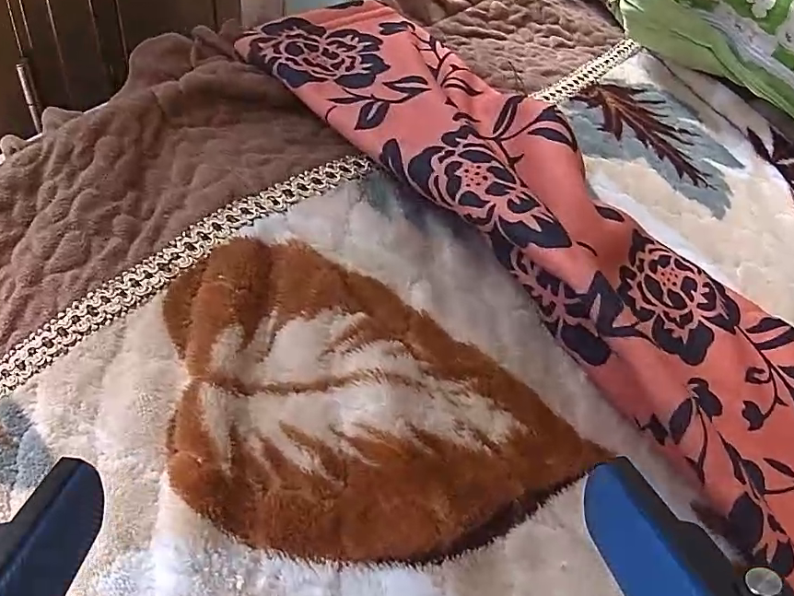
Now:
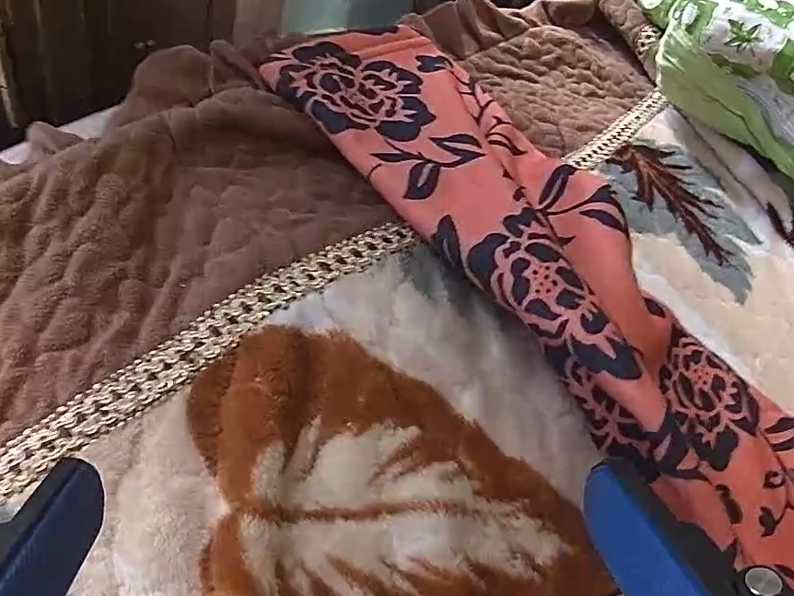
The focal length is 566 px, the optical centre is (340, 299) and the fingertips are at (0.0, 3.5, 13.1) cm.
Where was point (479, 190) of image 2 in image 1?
[423, 117]
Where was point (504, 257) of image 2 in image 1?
[439, 162]
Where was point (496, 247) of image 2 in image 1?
[433, 156]
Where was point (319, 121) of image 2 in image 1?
[283, 79]
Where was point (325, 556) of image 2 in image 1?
[278, 425]
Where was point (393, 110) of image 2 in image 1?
[353, 65]
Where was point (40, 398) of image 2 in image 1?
[44, 309]
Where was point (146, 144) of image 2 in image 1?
[138, 111]
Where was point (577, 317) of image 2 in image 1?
[505, 201]
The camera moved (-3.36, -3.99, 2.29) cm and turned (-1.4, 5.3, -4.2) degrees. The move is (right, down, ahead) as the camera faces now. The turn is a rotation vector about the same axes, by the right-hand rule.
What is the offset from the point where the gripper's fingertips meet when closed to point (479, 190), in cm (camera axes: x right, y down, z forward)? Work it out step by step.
Same point in image 1: (423, 117)
Lens distortion: small
Corrected for the turn = (423, 117) rotated by (1.4, -5.3, 4.2) degrees = (384, 108)
Parallax in x = 384 - 479 = -95 px
Pixels from centre = 384 - 340 = 44 px
Depth = (focal length · move right - pixels from centre · move ahead) / parallax = (566 · (-3.36) - 44 · 2.29) / (-95) = (-1901.76 - 100.76) / (-95) = -2002.52 / (-95) = 21.1 cm
Right of the camera ≈ 5.3 cm
Down from the camera ≈ -4.2 cm
From the fingertips = (right, down, depth) - fingertips = (5.3, -4.2, 21.1) - (0.0, 3.5, 13.1) = (5.3, -7.7, 8.0) cm
Would the fingertips close on that exact spot? no
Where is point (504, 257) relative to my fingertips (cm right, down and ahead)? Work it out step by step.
Same point in image 1: (439, 162)
Lens distortion: small
Corrected for the turn = (439, 162) rotated by (1.4, -5.3, 4.2) degrees = (396, 155)
Parallax in x = 396 - 504 = -108 px
Pixels from centre = 396 - 340 = 56 px
Depth = (focal length · move right - pixels from centre · move ahead) / parallax = (566 · (-3.36) - 56 · 2.29) / (-108) = (-1901.76 - 128.24) / (-108) = -2030 / (-108) = 18.8 cm
Right of the camera ≈ 5.6 cm
Down from the camera ≈ -1.4 cm
From the fingertips = (right, down, depth) - fingertips = (5.6, -1.4, 18.8) - (0.0, 3.5, 13.1) = (5.6, -4.9, 5.7) cm
Would the fingertips close on that exact spot? no
